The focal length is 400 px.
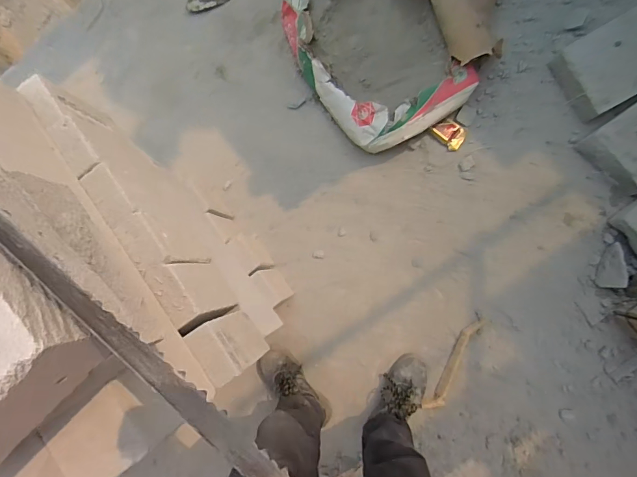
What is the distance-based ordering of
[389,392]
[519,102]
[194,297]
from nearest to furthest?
[194,297] → [389,392] → [519,102]

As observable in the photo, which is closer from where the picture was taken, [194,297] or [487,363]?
[194,297]

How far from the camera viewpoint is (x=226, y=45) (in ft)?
4.46

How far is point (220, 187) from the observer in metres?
1.31

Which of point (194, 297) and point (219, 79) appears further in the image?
point (219, 79)

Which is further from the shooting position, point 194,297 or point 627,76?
point 627,76

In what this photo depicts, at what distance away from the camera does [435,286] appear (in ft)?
3.93

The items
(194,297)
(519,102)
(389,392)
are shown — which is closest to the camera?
(194,297)

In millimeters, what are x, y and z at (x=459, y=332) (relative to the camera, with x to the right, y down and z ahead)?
(419, 282, 1177)

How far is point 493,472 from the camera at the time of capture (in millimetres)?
1146

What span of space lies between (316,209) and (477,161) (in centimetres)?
50.7

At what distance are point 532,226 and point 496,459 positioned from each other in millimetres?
698

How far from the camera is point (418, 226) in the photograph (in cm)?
122.1

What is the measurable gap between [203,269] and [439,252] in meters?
0.73

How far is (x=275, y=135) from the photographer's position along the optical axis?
1320 millimetres

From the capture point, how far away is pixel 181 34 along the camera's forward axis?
1379 mm

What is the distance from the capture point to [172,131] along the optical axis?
131.1 cm

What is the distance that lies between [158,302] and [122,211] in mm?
162

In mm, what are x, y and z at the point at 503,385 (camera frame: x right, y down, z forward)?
(546, 434, 1157)

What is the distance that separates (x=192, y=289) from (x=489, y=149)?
986 mm

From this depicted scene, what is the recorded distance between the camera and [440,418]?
3.830 feet

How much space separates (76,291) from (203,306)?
16.80 inches

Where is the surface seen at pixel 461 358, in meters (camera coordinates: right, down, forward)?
(0.425, 0.359, 1.172)
